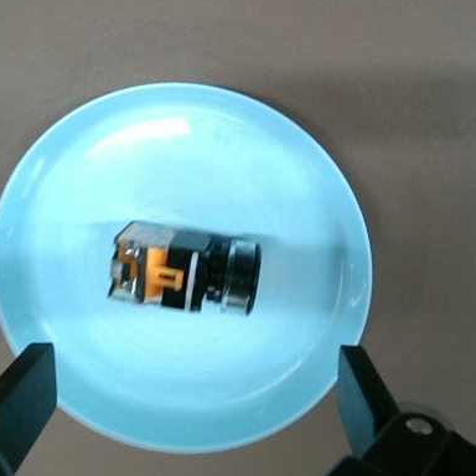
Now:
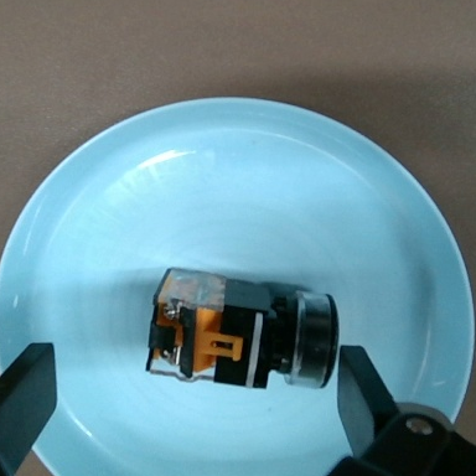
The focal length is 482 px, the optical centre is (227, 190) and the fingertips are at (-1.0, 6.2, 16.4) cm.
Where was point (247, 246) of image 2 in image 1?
[197, 205]
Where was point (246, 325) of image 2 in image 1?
[185, 261]
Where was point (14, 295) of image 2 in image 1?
[7, 240]
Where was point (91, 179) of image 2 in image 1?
[70, 147]
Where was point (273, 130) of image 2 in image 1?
[218, 111]
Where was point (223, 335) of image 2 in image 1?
[168, 269]
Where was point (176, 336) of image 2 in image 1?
[131, 270]
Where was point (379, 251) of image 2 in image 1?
[303, 211]
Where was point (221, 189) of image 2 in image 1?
[176, 157]
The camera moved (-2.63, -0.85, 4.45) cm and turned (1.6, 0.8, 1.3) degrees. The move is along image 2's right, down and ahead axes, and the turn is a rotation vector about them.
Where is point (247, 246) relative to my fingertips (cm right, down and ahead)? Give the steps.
In image 1: (197, 205)
Lens distortion: small
Corrected for the turn = (197, 205) rotated by (-1.6, -0.8, -1.3) degrees = (191, 219)
Disparity in x = 191 - 247 = -56 px
Pixels from centre = 191 - 227 = -36 px
Depth = (focal length · move right - pixels from centre · move ahead) / disparity = (482 · (-2.63) - (-36) · 4.45) / (-56) = (-1267.66 - (-160.2)) / (-56) = -1107.46 / (-56) = 19.8 cm
Right of the camera = (x - centre x) · depth / focal length = (247 - 227) · 19.8 / 482 = 0.8 cm
Down from the camera = (y - centre y) · depth / focal length = (246 - 190) · 19.8 / 482 = 2.3 cm
Offset = (right, down, depth) - fingertips = (0.8, 2.3, 19.8) - (-1.0, 6.2, 16.4) = (1.8, -3.9, 3.4) cm
Is that point where the fingertips would close? no
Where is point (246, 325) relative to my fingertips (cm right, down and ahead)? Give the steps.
In image 1: (185, 261)
Lens distortion: small
Corrected for the turn = (185, 261) rotated by (-1.6, -0.8, -1.3) degrees = (180, 276)
Disparity in x = 180 - 246 = -66 px
Pixels from centre = 180 - 227 = -47 px
Depth = (focal length · move right - pixels from centre · move ahead) / disparity = (482 · (-2.63) - (-47) · 4.45) / (-66) = (-1267.66 - (-209.15)) / (-66) = -1058.51 / (-66) = 16.0 cm
Right of the camera = (x - centre x) · depth / focal length = (246 - 227) · 16.0 / 482 = 0.6 cm
Down from the camera = (y - centre y) · depth / focal length = (325 - 190) · 16.0 / 482 = 4.5 cm
Offset = (right, down, depth) - fingertips = (0.6, 4.5, 16.0) - (-1.0, 6.2, 16.4) = (1.6, -1.7, -0.4) cm
Is that point where the fingertips would close? maybe
